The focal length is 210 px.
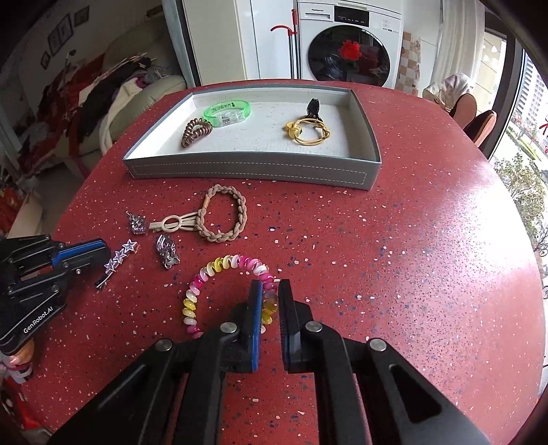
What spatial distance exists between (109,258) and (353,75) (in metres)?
1.373

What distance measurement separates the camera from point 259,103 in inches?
12.14

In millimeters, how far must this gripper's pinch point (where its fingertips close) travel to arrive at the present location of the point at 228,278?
38

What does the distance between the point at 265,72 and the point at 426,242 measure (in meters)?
1.376

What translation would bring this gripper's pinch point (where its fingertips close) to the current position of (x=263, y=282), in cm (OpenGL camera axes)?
(-0.4, 0.6, -0.2)

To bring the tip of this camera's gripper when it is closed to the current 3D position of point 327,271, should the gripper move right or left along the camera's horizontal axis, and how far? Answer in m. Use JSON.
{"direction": "right", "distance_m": 0.042}

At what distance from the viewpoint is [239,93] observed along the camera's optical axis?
0.307 m

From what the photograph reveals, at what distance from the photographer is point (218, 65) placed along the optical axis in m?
0.788

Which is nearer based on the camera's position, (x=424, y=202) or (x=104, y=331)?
(x=104, y=331)

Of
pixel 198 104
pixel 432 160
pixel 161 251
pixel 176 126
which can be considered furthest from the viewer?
pixel 198 104

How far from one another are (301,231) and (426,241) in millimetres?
119

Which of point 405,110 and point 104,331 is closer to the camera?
point 104,331

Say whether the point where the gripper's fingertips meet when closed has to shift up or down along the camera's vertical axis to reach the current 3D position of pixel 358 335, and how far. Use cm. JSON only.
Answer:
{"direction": "down", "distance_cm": 3.2}

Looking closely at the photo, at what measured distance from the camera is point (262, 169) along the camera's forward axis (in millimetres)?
192

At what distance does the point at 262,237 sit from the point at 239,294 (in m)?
0.049

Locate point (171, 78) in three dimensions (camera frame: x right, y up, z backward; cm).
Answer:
(-52.0, 83.7, -81.4)

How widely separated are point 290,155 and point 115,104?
1.114 m

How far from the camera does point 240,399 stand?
0.105m

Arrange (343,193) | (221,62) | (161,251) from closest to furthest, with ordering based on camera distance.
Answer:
(161,251) → (343,193) → (221,62)

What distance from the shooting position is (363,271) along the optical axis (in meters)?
0.146

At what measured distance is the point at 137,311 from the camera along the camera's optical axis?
0.141 meters

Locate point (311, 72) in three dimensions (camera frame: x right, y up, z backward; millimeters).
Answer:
(256, 954, -959)

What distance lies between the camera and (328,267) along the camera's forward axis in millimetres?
151

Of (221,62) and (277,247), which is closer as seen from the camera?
(277,247)

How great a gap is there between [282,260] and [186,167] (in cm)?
14.0

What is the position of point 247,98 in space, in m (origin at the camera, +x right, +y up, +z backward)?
(-0.036, 0.236, -0.311)

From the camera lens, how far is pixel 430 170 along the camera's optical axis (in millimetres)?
202
